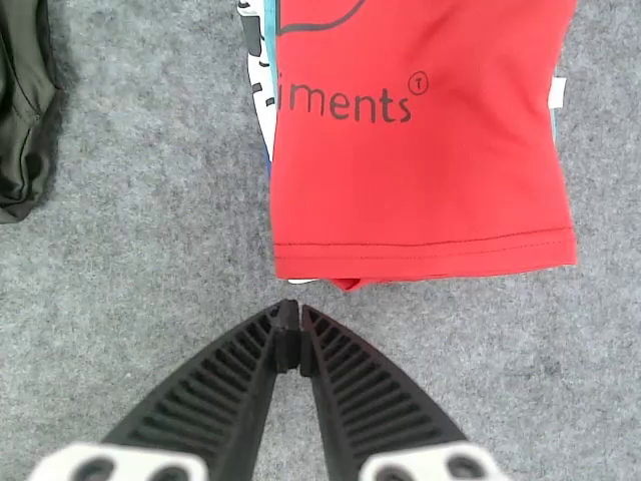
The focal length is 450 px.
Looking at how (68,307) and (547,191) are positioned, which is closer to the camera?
(547,191)

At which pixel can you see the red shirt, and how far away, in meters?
(421,150), 0.223 meters

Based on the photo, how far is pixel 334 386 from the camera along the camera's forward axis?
0.323 feet

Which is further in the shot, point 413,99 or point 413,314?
point 413,314

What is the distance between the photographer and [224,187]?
27.1 centimetres

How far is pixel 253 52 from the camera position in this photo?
0.808 feet

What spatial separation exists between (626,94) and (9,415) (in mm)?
444

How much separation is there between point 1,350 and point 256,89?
0.205m

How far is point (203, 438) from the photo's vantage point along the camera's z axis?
0.269 ft

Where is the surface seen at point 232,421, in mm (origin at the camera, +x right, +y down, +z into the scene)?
(-19, 35, 87)

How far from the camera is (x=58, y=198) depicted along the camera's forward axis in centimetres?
25.4

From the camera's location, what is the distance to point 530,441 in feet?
1.059

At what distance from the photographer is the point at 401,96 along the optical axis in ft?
0.737

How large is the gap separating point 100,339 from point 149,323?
1.10 inches

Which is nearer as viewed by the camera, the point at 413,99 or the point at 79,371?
the point at 413,99

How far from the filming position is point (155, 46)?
258mm

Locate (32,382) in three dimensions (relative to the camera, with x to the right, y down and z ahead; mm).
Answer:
(-170, 80, 257)

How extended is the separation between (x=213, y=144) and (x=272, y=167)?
0.240ft
